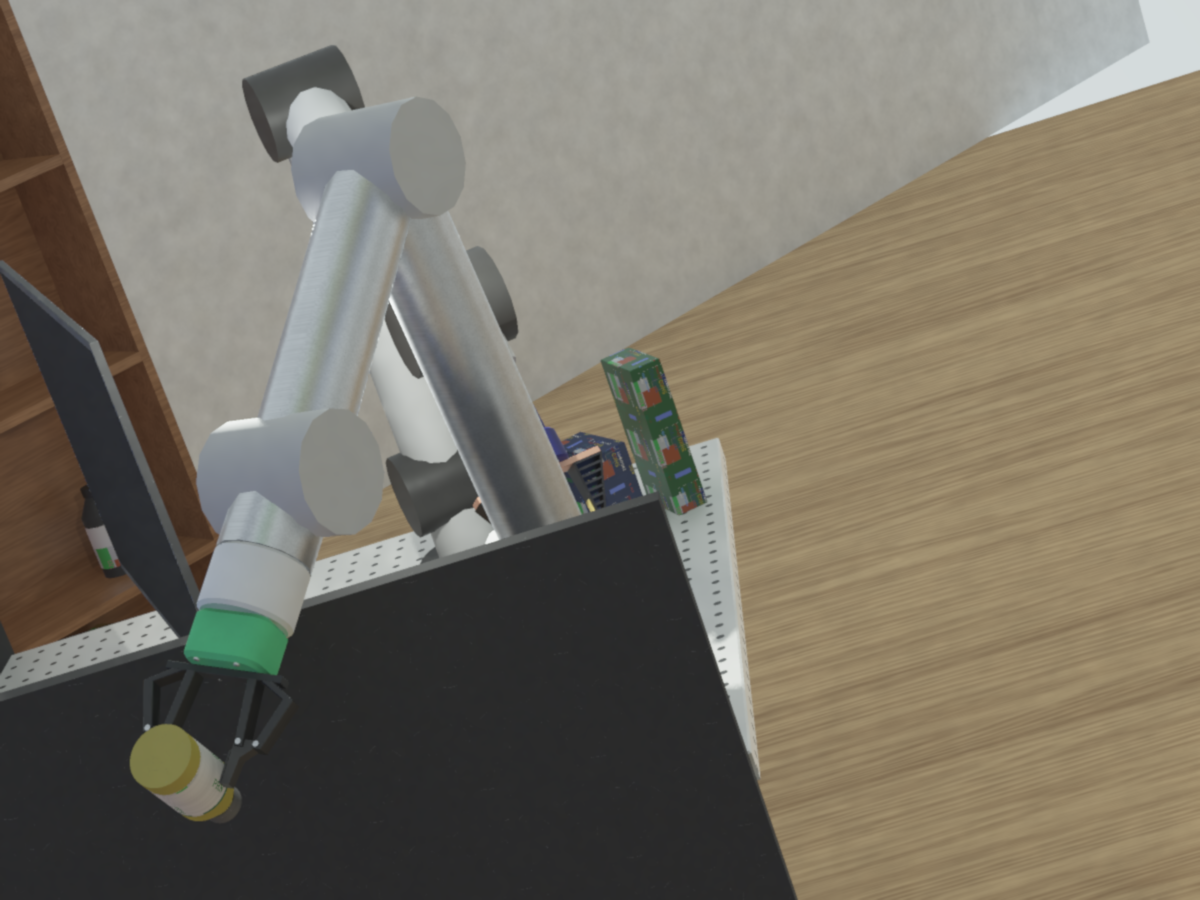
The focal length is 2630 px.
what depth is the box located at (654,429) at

approximately 2.83 metres

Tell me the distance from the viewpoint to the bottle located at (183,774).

approximately 1.86 metres

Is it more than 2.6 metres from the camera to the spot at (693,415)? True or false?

true

